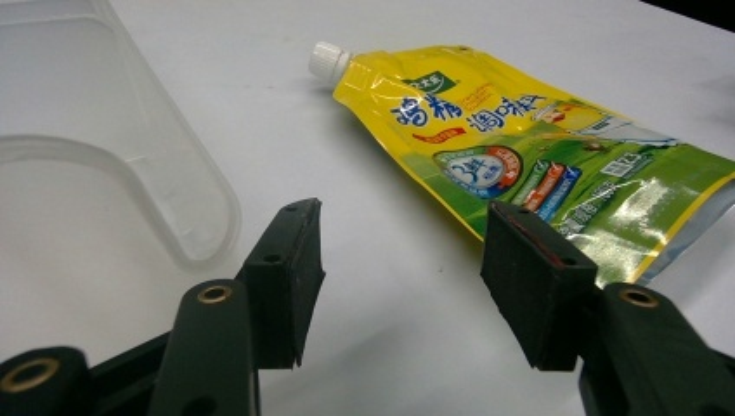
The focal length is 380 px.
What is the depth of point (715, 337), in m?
0.14
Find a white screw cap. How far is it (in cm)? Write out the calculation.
Pixel: (330, 56)
Edges: (313, 54), (345, 70)
Apparent size = √((345 - 313)² + (70 - 54)²) = 36 px
Real size ≈ 2.1 cm
Depth = focal length · real size / apparent size = 380 · 2.1 / 36 = 22.2 cm
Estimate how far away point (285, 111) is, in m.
0.21
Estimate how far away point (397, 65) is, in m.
0.25
